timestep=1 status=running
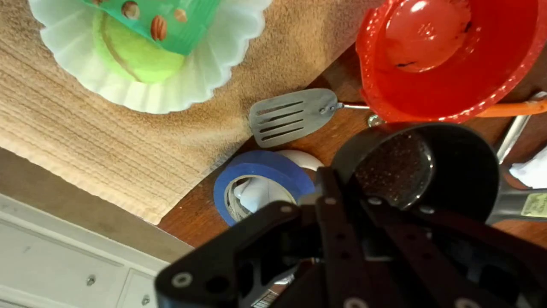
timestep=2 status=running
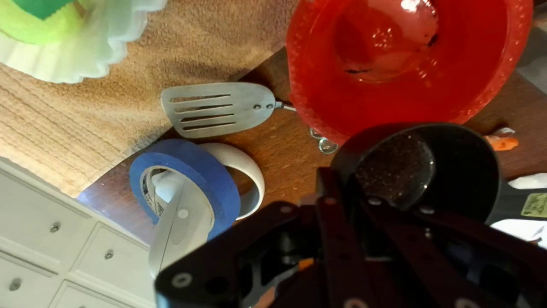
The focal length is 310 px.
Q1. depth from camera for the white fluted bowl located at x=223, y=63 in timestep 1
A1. About 22.3 centimetres.

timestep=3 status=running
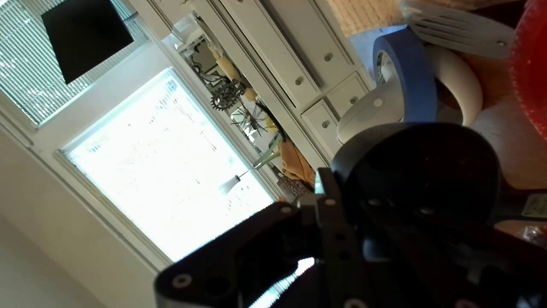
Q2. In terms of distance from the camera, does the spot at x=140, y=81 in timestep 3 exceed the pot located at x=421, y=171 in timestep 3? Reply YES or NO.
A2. YES.

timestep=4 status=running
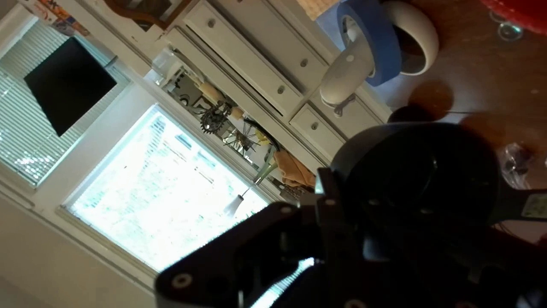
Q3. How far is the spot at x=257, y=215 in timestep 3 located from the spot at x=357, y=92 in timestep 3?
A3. About 154.1 centimetres.

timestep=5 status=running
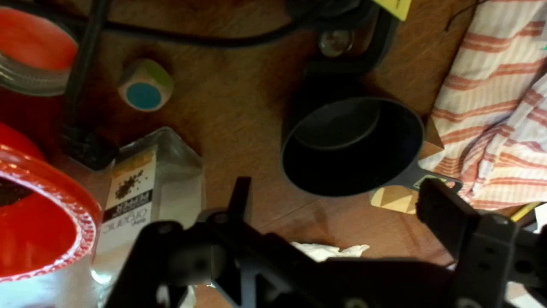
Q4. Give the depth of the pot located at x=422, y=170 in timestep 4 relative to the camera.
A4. About 18.1 centimetres.

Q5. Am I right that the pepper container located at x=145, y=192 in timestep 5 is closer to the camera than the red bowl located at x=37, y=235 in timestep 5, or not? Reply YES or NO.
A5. YES.

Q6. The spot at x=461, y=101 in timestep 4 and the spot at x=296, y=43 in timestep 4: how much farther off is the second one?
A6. About 114.8 centimetres.

